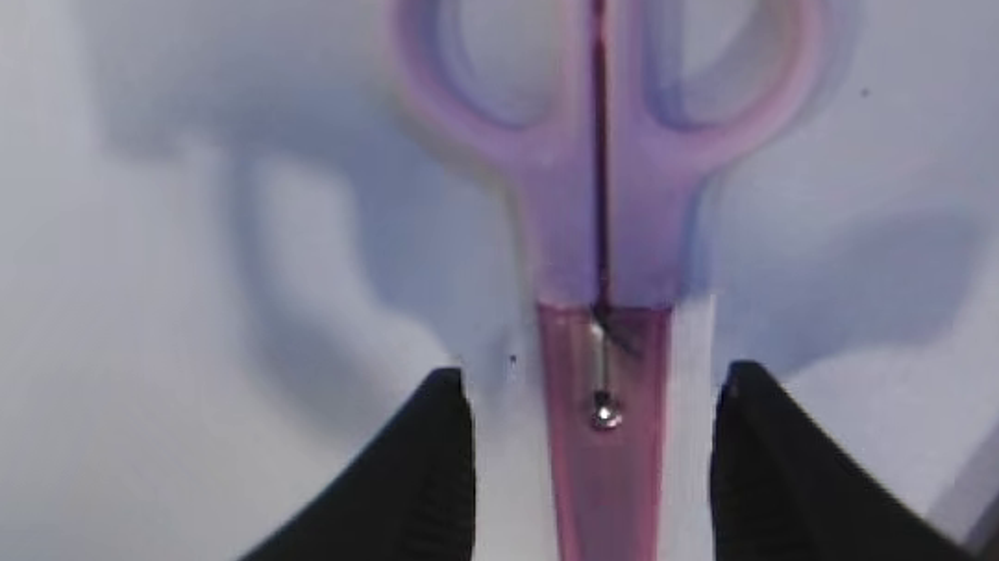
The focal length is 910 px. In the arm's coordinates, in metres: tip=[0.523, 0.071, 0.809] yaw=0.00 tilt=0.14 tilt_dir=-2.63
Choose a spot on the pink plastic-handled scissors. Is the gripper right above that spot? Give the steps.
Pink plastic-handled scissors: at (602, 174)
Spot straight below the gripper: (591, 361)
Error right in the image ≈ 0.001 m
Error up in the image ≈ 0.027 m
Image right, in the arm's axes = (cos(yaw), sin(yaw)) = (cos(0.00), sin(0.00)) = (1.000, 0.000)
Image up, in the arm's axes = (-sin(yaw), cos(yaw)) = (0.000, 1.000)
Move = error right × image right + error up × image up = 0.001 × (1.000, 0.000) + 0.027 × (0.000, 1.000) = (0.001, 0.027) m
Goal = tip + move = (0.523, 0.071) + (0.001, 0.027) = (0.524, 0.098) m
Distance to move = √(0.001² + 0.027²) = 0.027 m
Lined up (within 0.02 m)? 0.027 ≥ 0.02, so no
